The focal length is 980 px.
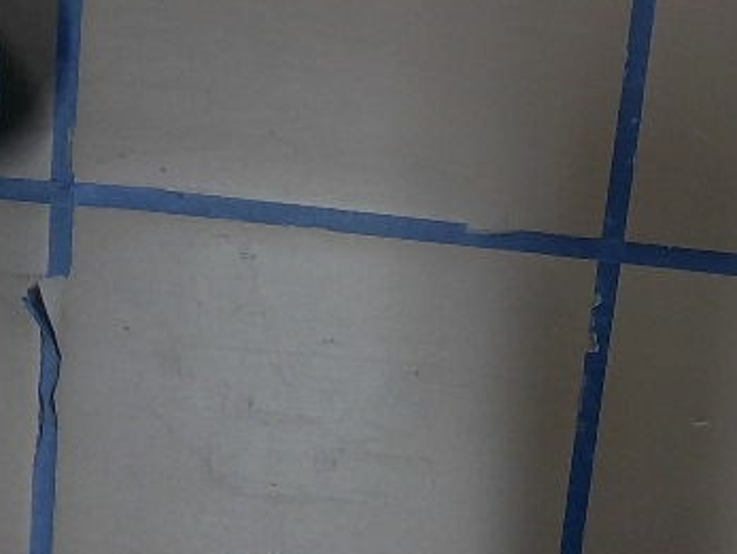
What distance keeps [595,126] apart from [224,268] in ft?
0.571

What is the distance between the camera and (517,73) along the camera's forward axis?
16.27 inches

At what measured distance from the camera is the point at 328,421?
451 millimetres

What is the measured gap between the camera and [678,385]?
429mm

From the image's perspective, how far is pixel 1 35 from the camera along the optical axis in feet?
1.431

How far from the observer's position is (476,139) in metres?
0.420

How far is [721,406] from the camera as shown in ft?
1.408

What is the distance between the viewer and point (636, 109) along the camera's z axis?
1.345ft

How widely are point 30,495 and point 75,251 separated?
0.377 feet

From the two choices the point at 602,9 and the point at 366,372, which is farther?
the point at 366,372

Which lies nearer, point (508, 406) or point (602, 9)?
point (602, 9)

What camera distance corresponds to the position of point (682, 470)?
0.436 m

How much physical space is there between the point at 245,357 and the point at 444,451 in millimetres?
99

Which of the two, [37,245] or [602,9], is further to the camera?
[37,245]

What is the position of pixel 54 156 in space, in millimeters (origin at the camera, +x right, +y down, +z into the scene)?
(-135, -53, 443)

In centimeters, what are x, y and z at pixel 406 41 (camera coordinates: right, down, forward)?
(1.6, -10.1, 41.6)

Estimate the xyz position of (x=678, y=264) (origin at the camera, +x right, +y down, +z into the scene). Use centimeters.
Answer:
(13.6, -0.5, 42.0)

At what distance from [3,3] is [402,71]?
0.171 metres

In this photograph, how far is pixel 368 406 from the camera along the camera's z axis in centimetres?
44.7

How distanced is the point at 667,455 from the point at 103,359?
25.6 centimetres

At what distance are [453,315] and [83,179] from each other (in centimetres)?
17.1
